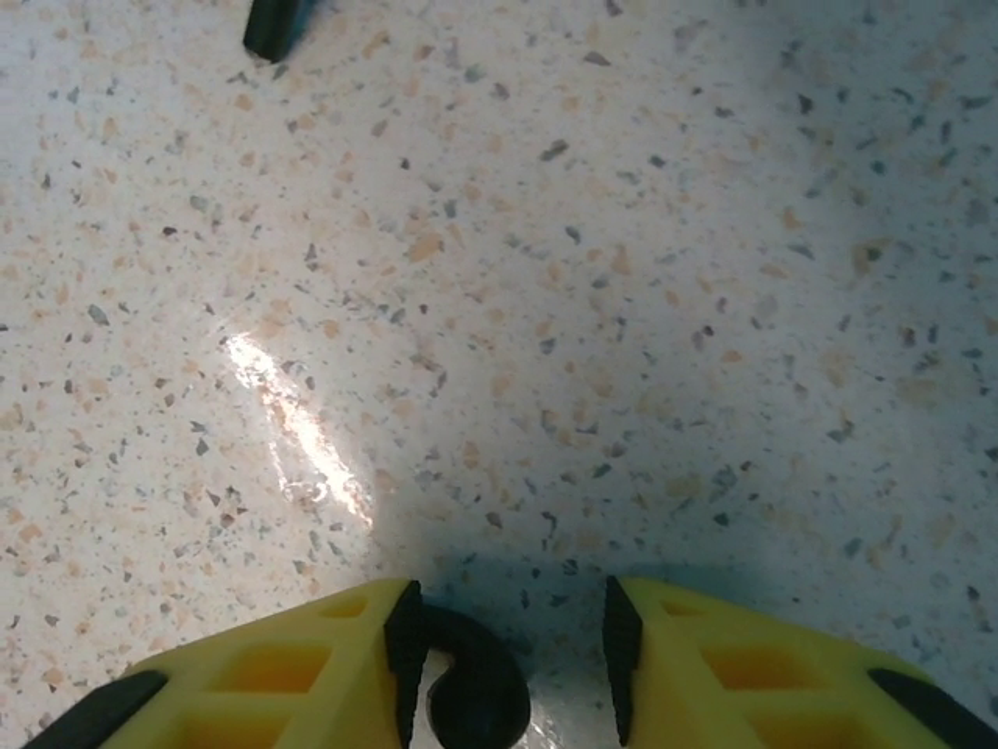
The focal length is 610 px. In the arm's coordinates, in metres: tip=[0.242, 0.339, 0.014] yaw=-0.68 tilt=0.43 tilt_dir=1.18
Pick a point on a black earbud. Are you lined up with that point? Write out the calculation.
Black earbud: at (468, 706)
Going straight down, the gripper lands at: (513, 597)
Error right in the picture ≈ -0.006 m
Error up in the picture ≈ -0.015 m
Picture right, in the arm's axes = (cos(yaw), sin(yaw)) = (cos(-0.68), sin(-0.68)) = (0.778, -0.629)
Picture up, in the arm's axes = (-sin(yaw), cos(yaw)) = (0.629, 0.778)
Move = error right × picture right + error up × picture up = -0.006 × (0.778, -0.629) + (-0.015) × (0.629, 0.778) = (-0.014, -0.008) m
Target = tip + move = (0.242, 0.339) + (-0.014, -0.008) = (0.228, 0.331) m
Distance to move = √((-0.014)² + (-0.008)²) = 0.016 m
Lined up (within 0.02 m)? 0.016 < 0.02, so yes
